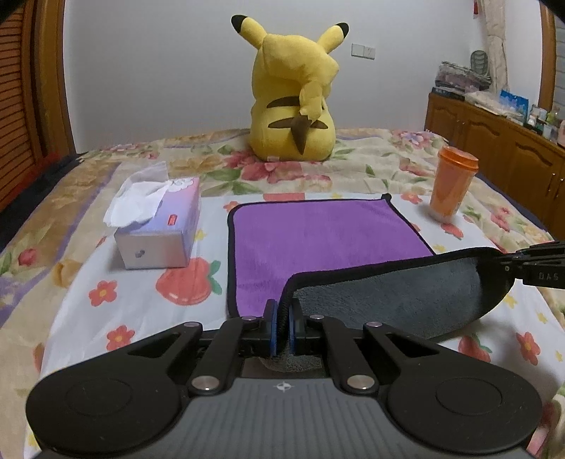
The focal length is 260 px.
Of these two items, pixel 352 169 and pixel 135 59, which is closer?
pixel 352 169

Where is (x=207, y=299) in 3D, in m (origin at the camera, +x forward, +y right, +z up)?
(0.266, -0.083, -0.058)

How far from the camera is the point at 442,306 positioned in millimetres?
193

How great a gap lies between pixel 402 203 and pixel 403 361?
46.3 centimetres

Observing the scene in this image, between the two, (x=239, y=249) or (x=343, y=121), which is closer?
(x=239, y=249)

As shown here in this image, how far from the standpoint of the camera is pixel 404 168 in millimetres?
678

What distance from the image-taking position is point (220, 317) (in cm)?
24.8

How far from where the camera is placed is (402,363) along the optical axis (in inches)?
2.56

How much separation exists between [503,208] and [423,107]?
4.689 ft

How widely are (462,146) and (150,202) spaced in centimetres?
175.6

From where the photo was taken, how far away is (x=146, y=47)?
104.4 centimetres

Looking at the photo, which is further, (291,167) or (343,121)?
(343,121)

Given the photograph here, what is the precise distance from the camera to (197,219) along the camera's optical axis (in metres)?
0.374

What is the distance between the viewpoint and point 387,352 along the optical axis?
0.234 ft

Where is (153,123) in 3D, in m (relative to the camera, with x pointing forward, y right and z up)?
(1.355, -0.818, 0.752)

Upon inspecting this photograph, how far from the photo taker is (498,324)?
23.8cm

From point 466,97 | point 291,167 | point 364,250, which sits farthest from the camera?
point 466,97

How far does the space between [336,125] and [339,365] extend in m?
1.762

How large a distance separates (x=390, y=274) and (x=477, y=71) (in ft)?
7.279

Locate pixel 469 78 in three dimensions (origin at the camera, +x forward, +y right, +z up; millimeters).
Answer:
(1134, 1203, 1090)

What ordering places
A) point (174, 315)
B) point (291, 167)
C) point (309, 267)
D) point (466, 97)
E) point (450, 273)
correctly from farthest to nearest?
point (466, 97) > point (291, 167) > point (309, 267) > point (174, 315) > point (450, 273)

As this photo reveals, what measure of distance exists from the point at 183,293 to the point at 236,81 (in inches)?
57.82

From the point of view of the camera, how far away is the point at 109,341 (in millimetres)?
207
